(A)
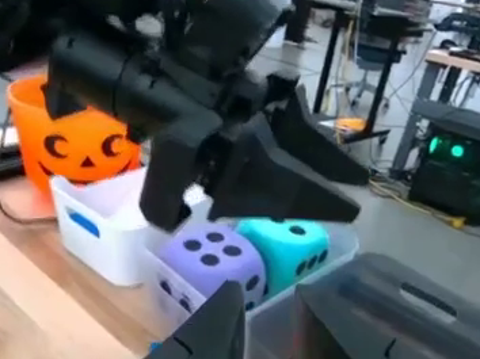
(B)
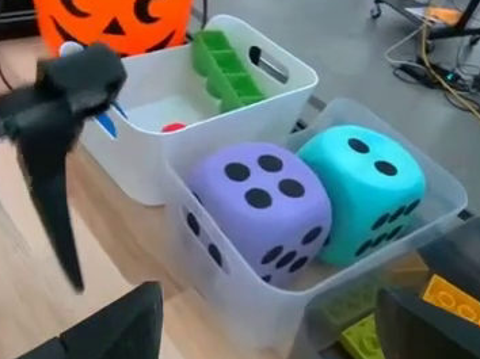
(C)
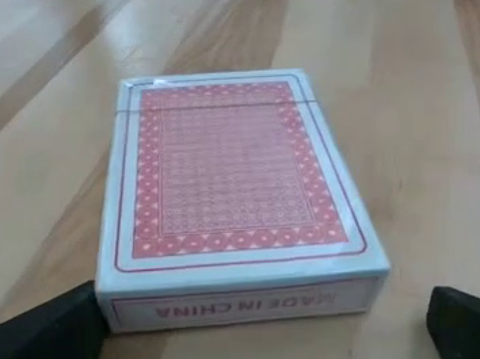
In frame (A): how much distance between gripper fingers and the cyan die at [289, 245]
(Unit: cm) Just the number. 31.9
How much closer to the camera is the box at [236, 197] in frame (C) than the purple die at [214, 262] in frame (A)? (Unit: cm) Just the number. 27.3
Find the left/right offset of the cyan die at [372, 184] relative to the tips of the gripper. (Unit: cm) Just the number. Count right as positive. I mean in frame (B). 8.5
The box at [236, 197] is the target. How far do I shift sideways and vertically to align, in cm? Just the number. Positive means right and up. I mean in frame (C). -0.9, 2.3
